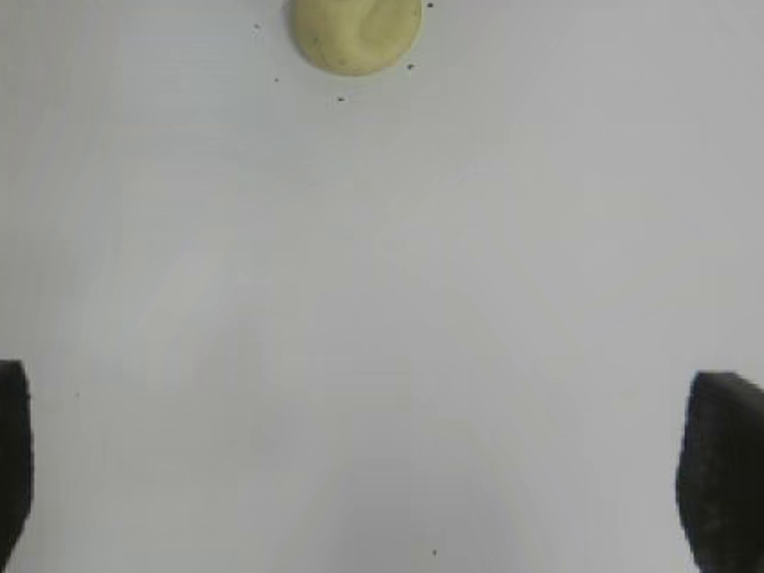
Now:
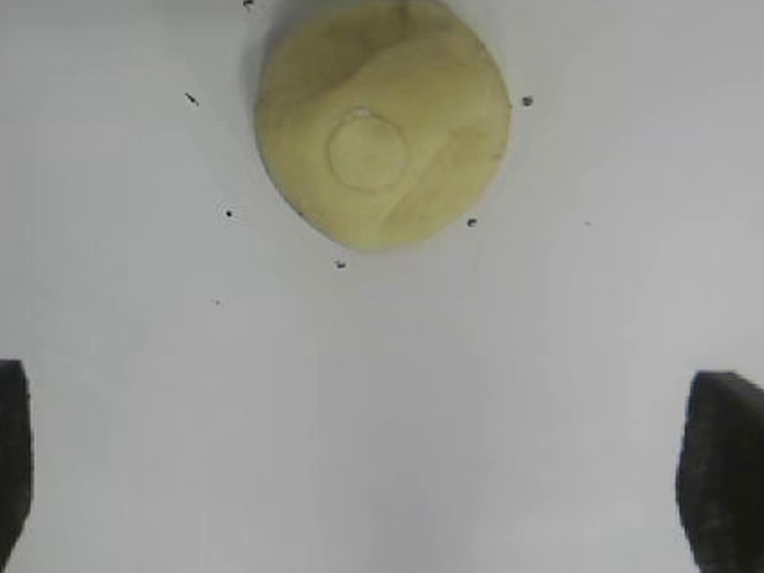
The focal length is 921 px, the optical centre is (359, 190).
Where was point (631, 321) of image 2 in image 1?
[507, 105]
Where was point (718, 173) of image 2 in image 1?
[538, 18]
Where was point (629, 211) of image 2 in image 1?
[494, 44]
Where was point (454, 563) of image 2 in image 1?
[424, 272]
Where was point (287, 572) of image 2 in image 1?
[316, 292]
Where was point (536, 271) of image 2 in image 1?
[447, 83]
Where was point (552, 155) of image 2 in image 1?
[446, 19]
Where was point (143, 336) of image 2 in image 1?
[217, 148]
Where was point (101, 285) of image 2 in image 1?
[192, 121]
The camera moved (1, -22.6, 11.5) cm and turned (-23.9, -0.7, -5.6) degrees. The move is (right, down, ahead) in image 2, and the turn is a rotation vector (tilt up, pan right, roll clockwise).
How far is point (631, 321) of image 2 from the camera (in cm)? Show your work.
Same point in image 1: (507, 105)
Lens distortion: small
Without the rotation = (507, 105) rotated by (23.9, 0.7, 5.6) degrees = (569, -305)
Shift in y = -305 - 321 = -626 px
Pixels from centre = -305 - 190 = -495 px
Depth = (focal length * move down - pixels from centre * move ahead) / shift = (921 * (-22.6) - (-495) * 11.5) / (-626) = (-20814.6 - (-5692.5)) / (-626) = -15122.1 / (-626) = 24.2 cm
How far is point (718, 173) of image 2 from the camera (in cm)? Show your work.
Same point in image 1: (538, 18)
Lens distortion: small
Without the rotation = (538, 18) rotated by (23.9, 0.7, 5.6) degrees = (625, -418)
Shift in y = -418 - 173 = -591 px
Pixels from centre = -418 - 190 = -608 px
Depth = (focal length * move down - pixels from centre * move ahead) / shift = (921 * (-22.6) - (-608) * 11.5) / (-591) = (-20814.6 - (-6992)) / (-591) = -13822.6 / (-591) = 23.4 cm
